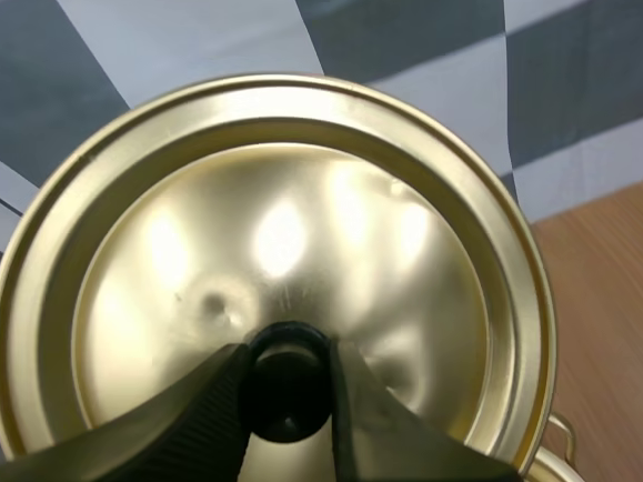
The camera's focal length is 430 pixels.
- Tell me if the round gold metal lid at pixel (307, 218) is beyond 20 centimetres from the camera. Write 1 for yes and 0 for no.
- 0
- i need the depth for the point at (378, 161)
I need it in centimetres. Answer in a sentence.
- Looking through the camera, the point at (378, 161) is about 15.5 centimetres away.
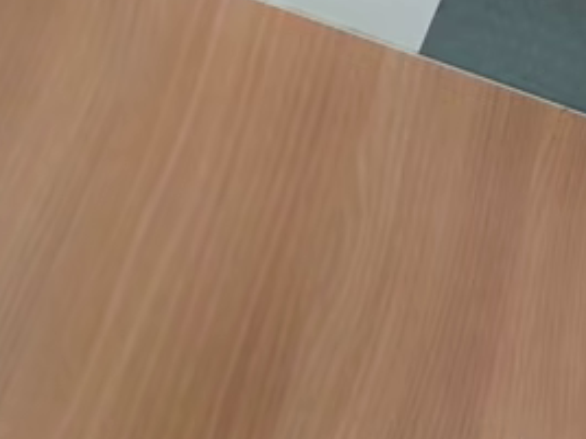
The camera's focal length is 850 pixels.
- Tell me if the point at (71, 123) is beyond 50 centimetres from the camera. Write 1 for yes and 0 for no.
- 0
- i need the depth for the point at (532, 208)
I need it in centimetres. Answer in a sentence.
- Looking through the camera, the point at (532, 208) is about 39.1 centimetres away.
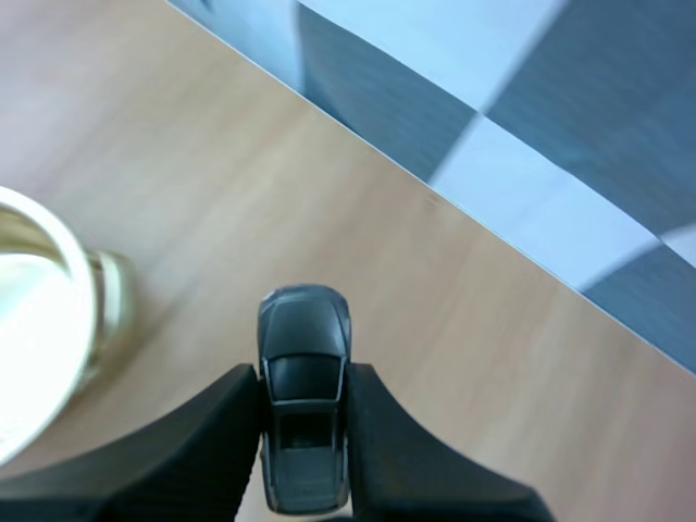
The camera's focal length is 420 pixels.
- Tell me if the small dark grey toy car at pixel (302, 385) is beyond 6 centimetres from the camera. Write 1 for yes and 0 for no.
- 1
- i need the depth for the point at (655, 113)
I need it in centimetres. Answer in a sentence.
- Looking through the camera, the point at (655, 113) is about 23.9 centimetres away.
